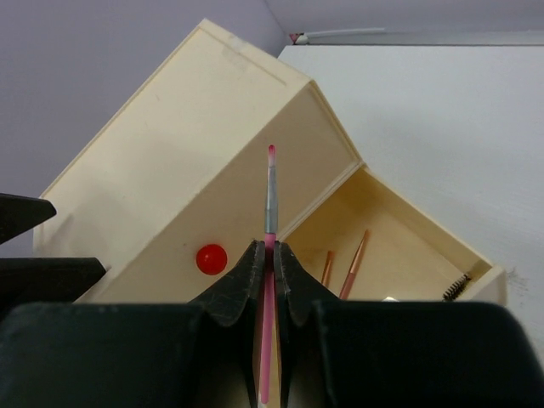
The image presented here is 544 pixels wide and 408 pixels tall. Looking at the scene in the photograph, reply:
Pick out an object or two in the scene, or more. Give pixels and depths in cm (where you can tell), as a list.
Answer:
- pink pencil [270,200]
- open drawer [408,234]: 26.5 cm
- red knob [211,257]: 20.2 cm
- box [171,170]: 20.5 cm

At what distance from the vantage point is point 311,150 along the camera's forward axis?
19.9 cm

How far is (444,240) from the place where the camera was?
208mm

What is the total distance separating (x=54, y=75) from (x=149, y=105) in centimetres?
28.2

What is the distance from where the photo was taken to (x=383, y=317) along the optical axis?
32 mm

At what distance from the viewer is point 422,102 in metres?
0.411

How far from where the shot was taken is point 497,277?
160 millimetres

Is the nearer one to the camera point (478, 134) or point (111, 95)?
point (478, 134)

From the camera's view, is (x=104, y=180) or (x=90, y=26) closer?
(x=104, y=180)

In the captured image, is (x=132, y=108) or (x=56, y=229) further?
(x=132, y=108)

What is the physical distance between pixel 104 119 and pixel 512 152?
53.0cm

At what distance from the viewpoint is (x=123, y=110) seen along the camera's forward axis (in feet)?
0.944

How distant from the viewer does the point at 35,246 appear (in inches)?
10.28

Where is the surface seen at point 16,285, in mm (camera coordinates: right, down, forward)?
(-118, 39, 155)

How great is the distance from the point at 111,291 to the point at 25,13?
414 millimetres

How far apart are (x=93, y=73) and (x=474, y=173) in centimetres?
50.7

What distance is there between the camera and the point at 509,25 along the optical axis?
0.391 meters

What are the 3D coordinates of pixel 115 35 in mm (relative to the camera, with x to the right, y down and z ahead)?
(-222, -242, 478)
